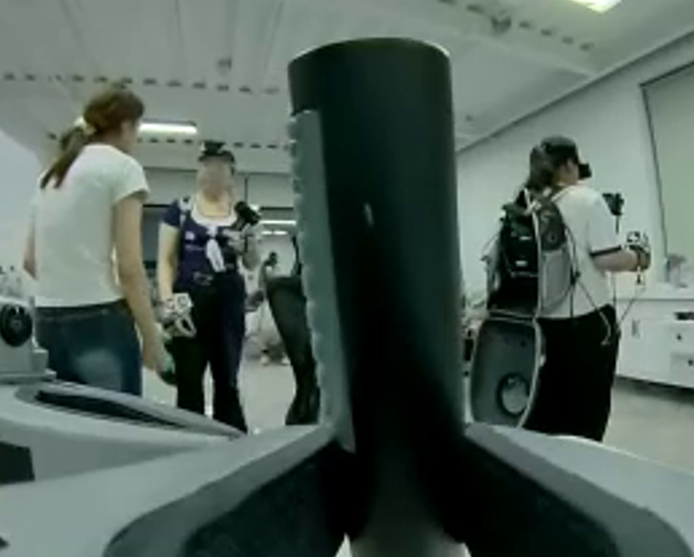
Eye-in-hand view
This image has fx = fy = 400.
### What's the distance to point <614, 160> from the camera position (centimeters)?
318.6

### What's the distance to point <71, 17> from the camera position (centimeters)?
254.6

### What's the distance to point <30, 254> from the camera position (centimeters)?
120.8

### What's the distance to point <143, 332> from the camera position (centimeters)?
120.9

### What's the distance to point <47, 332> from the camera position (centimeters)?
111.3

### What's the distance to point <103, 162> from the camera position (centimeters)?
108.5

